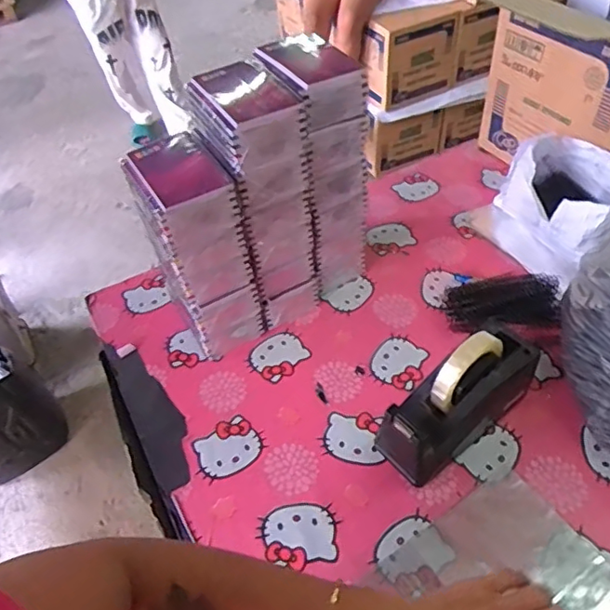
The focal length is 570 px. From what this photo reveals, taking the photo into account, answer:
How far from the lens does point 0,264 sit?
2.62 meters

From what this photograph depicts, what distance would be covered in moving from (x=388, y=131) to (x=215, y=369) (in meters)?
1.90

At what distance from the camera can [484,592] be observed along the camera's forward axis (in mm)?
435

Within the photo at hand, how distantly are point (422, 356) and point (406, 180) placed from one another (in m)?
0.44

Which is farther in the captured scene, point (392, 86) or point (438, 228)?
point (392, 86)

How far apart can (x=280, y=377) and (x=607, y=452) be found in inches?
16.64

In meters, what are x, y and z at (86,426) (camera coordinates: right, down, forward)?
(-0.706, 0.393, 1.858)

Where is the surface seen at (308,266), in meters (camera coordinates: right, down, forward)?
(0.005, -0.057, 0.848)

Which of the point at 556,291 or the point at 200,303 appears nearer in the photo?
the point at 200,303

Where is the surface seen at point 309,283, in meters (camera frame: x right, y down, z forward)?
(0.006, -0.033, 0.872)

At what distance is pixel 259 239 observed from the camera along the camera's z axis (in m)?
0.74

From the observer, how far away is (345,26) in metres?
2.20

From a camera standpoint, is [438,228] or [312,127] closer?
[312,127]

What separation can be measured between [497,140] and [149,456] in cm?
86.1

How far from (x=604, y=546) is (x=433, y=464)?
0.641 feet

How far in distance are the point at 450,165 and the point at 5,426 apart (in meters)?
1.38

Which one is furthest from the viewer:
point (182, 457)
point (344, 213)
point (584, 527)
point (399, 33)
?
point (399, 33)

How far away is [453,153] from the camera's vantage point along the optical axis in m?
1.20

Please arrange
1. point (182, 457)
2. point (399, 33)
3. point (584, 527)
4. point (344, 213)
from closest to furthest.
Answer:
point (584, 527) < point (182, 457) < point (344, 213) < point (399, 33)

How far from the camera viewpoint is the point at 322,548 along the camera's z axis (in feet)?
2.12

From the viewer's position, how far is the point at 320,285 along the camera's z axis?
0.89 metres

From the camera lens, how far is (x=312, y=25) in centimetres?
240.9

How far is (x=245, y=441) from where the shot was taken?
0.74m
